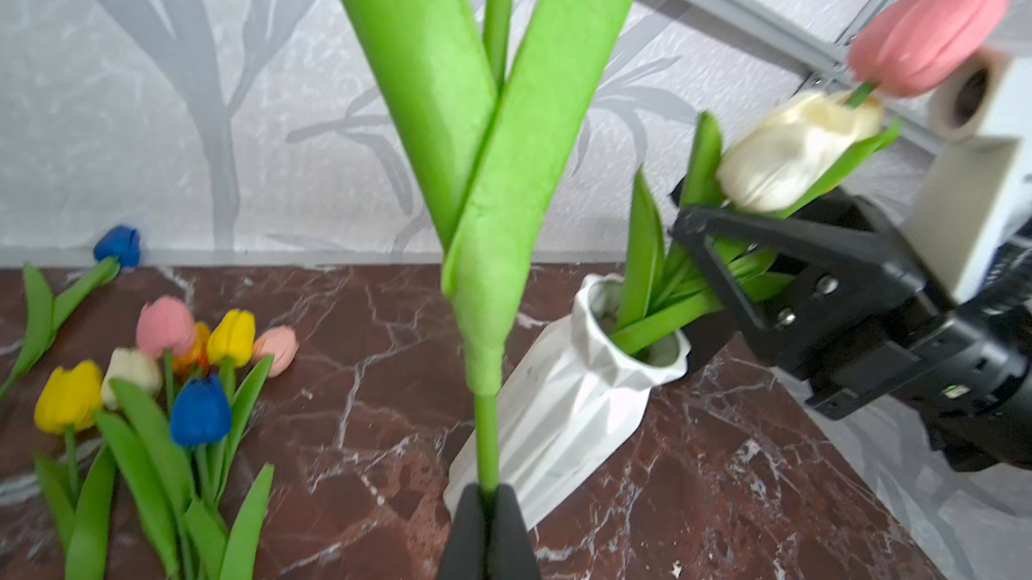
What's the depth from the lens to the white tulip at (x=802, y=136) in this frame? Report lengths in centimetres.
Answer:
The depth is 15.2 centimetres.
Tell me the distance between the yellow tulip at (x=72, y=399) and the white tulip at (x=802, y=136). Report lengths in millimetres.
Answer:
approx 451 millimetres
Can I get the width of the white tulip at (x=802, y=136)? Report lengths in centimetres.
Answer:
I'd say 2.9 centimetres.
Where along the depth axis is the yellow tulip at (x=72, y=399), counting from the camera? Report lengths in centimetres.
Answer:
Maybe 29.7 centimetres.
